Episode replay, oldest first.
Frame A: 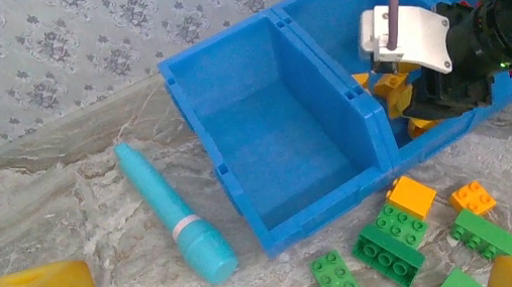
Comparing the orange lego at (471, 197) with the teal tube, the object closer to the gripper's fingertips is the teal tube.
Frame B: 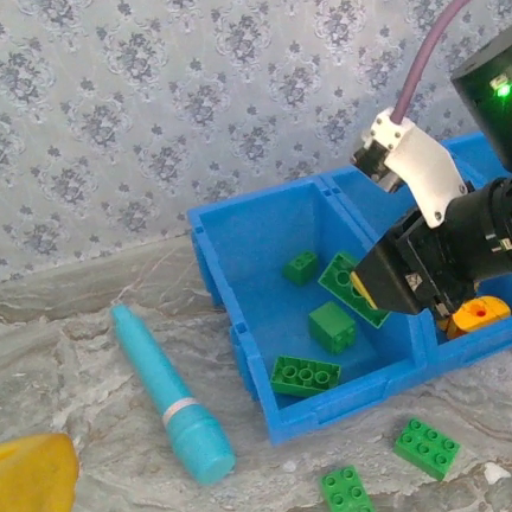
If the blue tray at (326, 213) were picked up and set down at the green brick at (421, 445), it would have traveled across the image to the right.
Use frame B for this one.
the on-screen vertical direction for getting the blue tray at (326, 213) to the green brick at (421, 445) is down
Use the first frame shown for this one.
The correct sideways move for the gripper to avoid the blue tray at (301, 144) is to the left.
